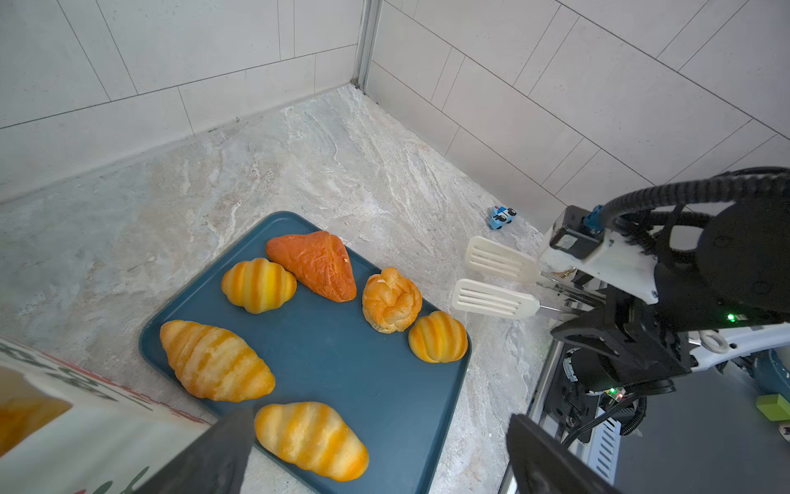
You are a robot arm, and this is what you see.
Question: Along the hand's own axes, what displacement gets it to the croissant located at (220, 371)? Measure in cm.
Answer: left 17.0 centimetres, down 14.3 centimetres and forward 15.7 centimetres

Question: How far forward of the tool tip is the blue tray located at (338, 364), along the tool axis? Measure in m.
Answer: approx. 0.213 metres

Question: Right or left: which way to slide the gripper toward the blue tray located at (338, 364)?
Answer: left

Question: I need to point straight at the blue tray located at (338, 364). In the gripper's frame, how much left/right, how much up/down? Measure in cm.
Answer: left 5.4 centimetres and down 19.2 centimetres

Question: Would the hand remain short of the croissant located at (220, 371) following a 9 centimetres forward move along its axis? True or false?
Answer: true

